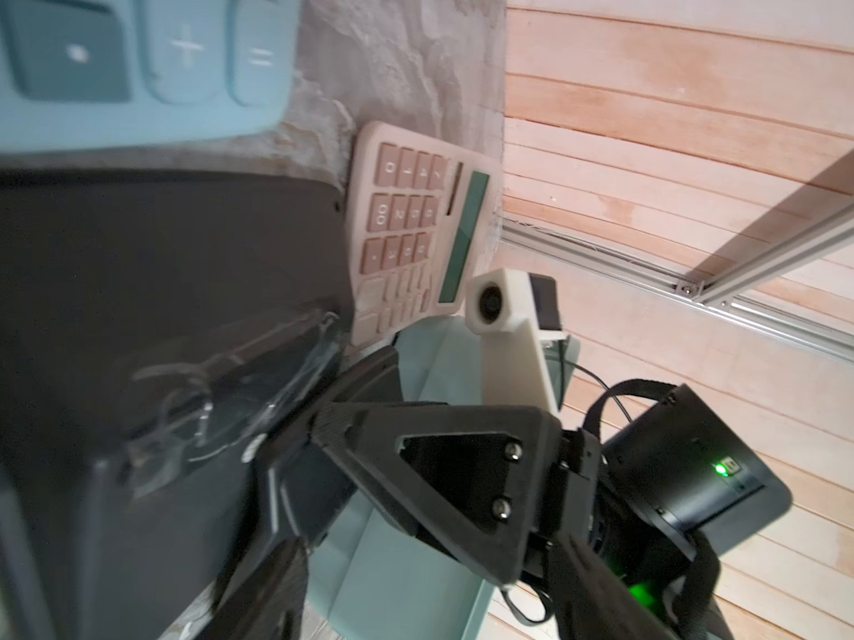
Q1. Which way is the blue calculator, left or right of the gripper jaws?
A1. left

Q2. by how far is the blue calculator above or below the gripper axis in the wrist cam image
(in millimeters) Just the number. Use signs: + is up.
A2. +96

